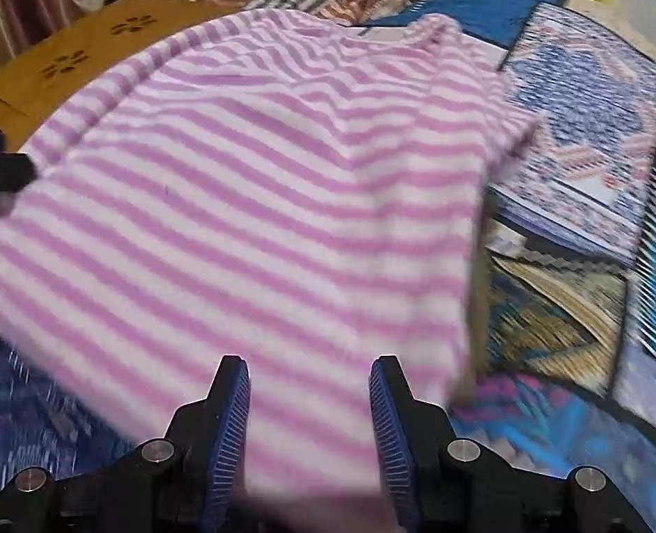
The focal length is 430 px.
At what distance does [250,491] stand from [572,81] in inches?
16.82

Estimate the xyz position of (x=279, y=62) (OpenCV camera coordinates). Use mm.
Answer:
(-28, -124, 239)

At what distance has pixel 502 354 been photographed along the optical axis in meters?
0.17

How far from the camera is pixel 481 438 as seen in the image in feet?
0.44

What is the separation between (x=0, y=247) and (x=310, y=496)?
0.560 feet

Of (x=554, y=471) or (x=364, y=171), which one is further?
(x=364, y=171)

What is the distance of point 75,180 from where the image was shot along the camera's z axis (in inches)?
6.82

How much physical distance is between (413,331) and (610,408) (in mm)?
95

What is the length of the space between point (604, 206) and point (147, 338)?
0.33m

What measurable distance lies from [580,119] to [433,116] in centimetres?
25.0

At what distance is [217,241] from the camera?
157 millimetres

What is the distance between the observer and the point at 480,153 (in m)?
0.15

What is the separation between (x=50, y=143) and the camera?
0.641ft

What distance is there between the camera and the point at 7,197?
169 mm

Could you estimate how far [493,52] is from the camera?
372 millimetres

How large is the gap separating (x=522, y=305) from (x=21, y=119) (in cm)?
56.2

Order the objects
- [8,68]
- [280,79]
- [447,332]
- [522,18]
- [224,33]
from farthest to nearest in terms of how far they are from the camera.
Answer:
[8,68]
[522,18]
[224,33]
[280,79]
[447,332]

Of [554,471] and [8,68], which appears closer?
[554,471]

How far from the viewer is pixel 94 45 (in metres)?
0.53

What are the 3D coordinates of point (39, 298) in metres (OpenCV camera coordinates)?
(-0.116, 0.013, 0.145)

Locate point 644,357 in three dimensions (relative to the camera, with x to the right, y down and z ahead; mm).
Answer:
(147, 42, 156)

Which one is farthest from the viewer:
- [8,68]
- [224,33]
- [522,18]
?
[8,68]
